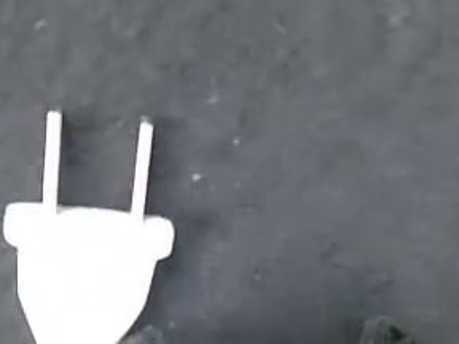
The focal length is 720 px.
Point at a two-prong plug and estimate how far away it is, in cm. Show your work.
Location: (83, 260)
Endpoints: (17, 261), (173, 228)
Size in the image = √((173 − 17)² + (261 − 228)²) = 159 px
Real size ≈ 2.4 cm
Distance from the camera = focal length × real size / size in the image = 720 × 2.4 / 159 = 10.9 cm
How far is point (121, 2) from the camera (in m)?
0.100
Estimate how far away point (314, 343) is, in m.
0.124
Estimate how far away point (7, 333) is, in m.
0.119
